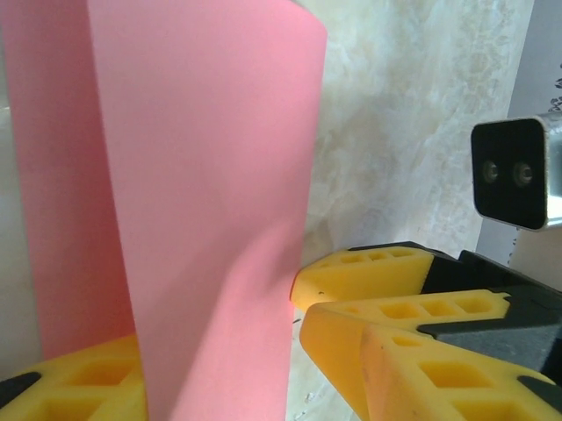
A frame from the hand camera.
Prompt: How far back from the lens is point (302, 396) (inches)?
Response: Roughly 7.2 inches.

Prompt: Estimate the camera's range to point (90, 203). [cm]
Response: Roughly 7.7 centimeters from the viewpoint.

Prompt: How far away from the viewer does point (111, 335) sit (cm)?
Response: That's 8.9 centimeters.

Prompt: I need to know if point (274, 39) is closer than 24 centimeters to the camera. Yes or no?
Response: yes

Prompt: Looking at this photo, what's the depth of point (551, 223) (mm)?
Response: Estimated at 114 millimeters.

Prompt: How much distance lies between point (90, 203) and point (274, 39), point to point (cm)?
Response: Approximately 7.2 centimeters.

